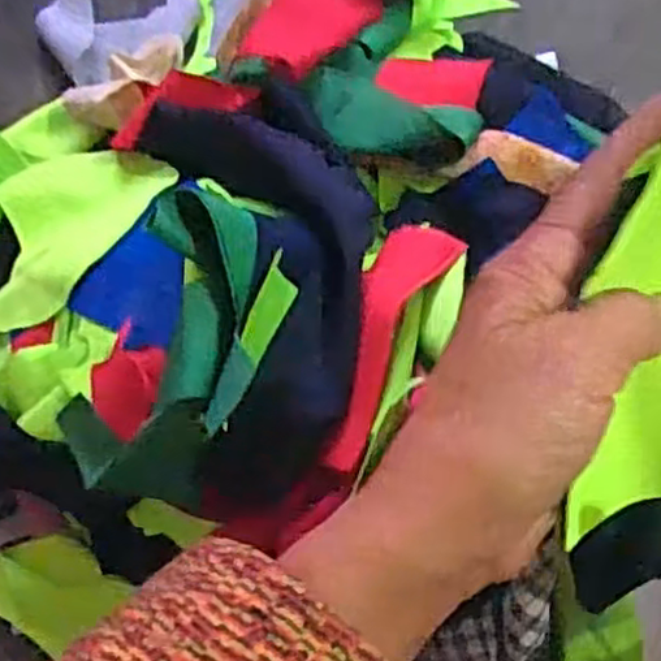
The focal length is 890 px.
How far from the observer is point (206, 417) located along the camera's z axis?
0.530 metres

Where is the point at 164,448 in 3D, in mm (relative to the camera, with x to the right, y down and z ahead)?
(-96, 72, 544)

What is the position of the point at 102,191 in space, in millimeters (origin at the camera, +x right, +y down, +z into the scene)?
(-171, -101, 747)

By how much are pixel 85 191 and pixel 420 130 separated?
0.274m

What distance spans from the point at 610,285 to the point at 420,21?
552mm

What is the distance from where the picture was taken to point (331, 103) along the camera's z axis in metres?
0.672

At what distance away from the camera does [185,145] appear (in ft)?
2.296

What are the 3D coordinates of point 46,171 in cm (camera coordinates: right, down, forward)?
(-21.3, -11.6, 75.3)

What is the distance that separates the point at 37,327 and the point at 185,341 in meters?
0.169

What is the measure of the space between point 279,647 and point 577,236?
0.134 meters

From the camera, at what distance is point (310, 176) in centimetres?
63.7

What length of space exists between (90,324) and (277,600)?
429 millimetres

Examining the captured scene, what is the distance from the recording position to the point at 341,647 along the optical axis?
8.46 inches

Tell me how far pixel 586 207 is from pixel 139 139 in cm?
51.8

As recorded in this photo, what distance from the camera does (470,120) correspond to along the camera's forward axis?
64.0 cm

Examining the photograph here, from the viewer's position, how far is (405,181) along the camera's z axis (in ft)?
2.135

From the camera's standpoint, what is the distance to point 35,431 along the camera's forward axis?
62.4 cm

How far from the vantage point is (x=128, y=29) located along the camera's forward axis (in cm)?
83.1
